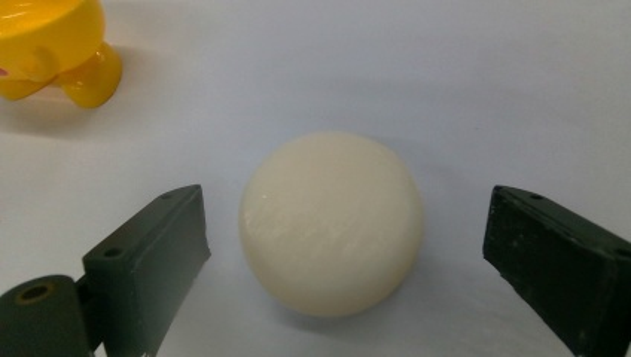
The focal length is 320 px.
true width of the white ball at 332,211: 62 mm.
